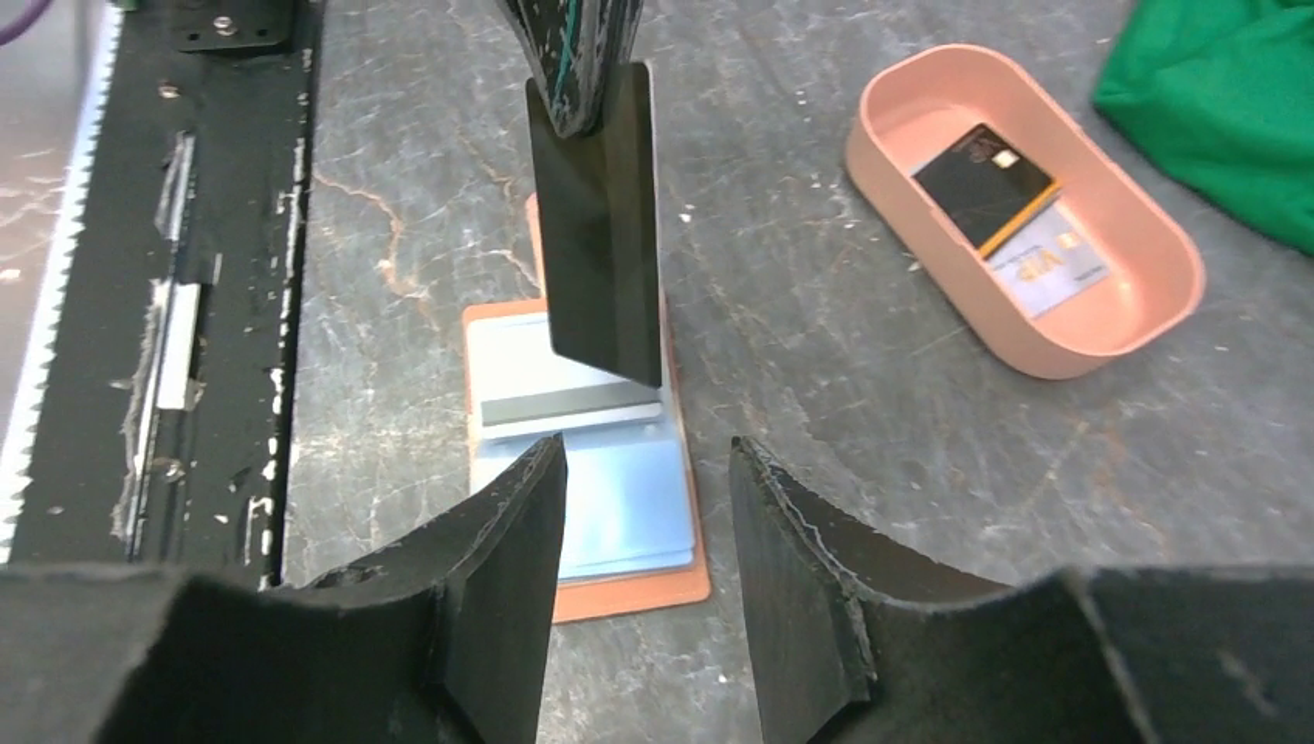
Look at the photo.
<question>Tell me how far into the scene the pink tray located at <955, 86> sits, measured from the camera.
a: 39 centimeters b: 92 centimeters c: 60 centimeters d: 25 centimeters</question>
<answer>a</answer>
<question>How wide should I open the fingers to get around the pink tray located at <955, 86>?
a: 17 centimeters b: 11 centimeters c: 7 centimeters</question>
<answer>b</answer>
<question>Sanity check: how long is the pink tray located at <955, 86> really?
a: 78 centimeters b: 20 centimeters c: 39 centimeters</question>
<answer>b</answer>
